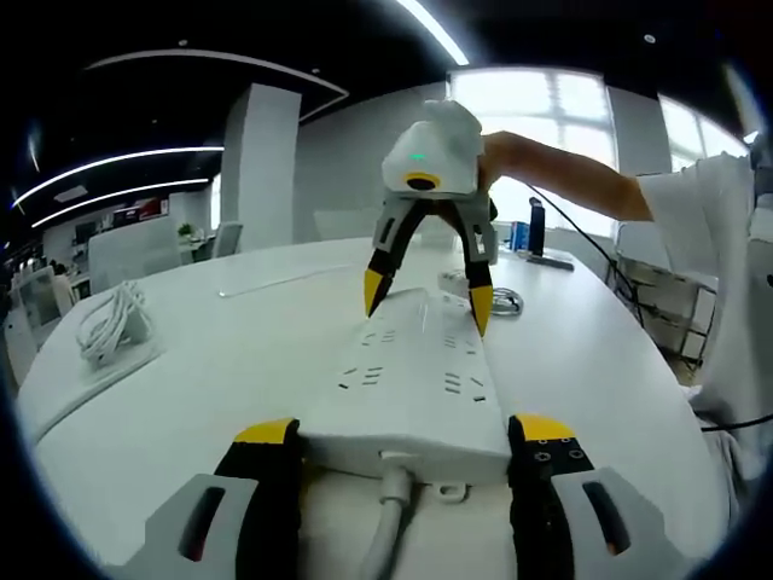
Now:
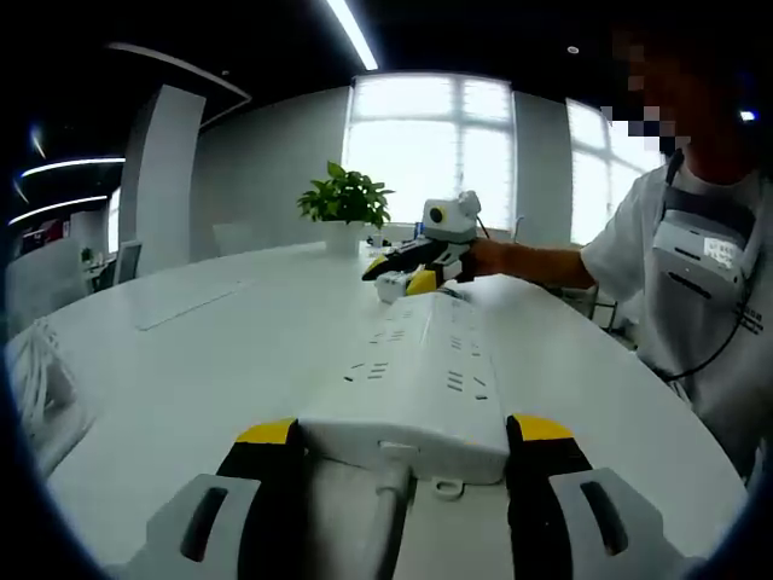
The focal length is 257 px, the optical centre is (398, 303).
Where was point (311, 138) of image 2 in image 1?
hidden
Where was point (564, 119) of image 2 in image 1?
[660, 118]
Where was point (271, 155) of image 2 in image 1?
[374, 148]
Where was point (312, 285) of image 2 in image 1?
hidden
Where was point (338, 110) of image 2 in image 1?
hidden
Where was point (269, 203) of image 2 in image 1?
[374, 194]
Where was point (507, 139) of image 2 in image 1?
[608, 138]
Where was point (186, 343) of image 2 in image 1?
[254, 311]
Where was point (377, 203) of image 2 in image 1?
hidden
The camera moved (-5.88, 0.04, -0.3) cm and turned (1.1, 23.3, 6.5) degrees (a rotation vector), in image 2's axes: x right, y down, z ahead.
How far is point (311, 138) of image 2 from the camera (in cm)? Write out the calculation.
Same point in image 1: hidden, so can't triangulate
Estimated depth ≈ 222.9 cm
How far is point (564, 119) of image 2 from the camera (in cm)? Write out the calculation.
Same point in image 1: (660, 118)
Lens distortion: too large to triangulate
Estimated depth ≈ 173.6 cm
